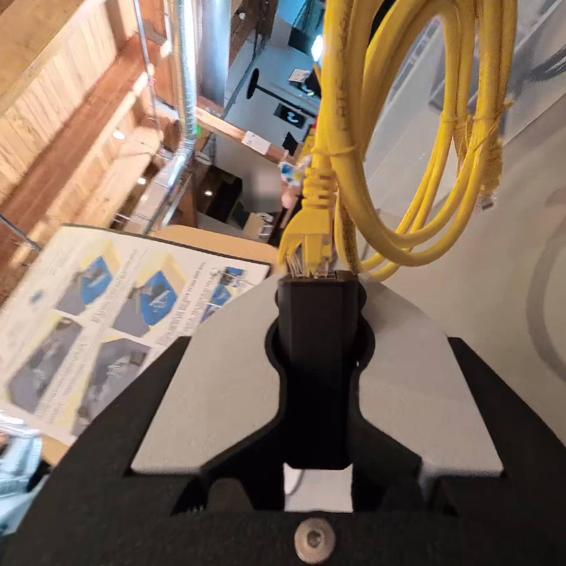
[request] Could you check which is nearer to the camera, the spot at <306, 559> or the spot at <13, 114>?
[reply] The spot at <306, 559>
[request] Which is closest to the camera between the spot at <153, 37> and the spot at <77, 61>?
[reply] The spot at <77, 61>
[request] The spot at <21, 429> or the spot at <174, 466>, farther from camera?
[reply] The spot at <21, 429>
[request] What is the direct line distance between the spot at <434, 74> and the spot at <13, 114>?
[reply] 4.45 meters
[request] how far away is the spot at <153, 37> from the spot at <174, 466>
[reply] 6.04 meters
